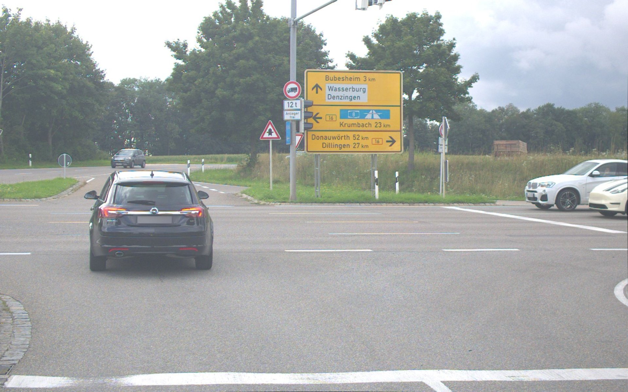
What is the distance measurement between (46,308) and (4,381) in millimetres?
4376

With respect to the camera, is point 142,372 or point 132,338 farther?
point 132,338

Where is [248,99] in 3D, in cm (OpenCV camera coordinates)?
(-366, -535, 6505)

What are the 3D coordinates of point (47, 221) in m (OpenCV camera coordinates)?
(-6.25, 0.69, 26.48)

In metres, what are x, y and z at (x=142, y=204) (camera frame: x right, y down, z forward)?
(-2.37, 0.18, 15.63)

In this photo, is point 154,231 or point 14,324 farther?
point 154,231

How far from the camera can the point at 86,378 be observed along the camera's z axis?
860 cm

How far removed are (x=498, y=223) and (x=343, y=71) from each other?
37.2 ft

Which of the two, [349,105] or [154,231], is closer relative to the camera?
[154,231]

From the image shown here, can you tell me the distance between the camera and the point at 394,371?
354 inches

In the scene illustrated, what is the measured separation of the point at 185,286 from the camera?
14902 mm

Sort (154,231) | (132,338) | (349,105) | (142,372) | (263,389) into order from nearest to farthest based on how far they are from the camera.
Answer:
(263,389)
(142,372)
(132,338)
(154,231)
(349,105)

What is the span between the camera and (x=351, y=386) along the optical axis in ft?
27.4

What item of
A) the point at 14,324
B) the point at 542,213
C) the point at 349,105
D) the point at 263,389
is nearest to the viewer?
the point at 263,389

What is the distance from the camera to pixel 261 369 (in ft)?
29.5

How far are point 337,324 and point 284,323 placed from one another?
1.81ft

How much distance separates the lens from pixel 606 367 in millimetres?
9213

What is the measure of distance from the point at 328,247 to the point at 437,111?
33.7 m

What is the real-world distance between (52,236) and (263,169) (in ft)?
148

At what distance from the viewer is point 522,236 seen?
24108 mm

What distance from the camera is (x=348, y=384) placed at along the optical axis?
8459 mm

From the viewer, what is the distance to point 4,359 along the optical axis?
9.28 m

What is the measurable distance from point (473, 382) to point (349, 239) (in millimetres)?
14203
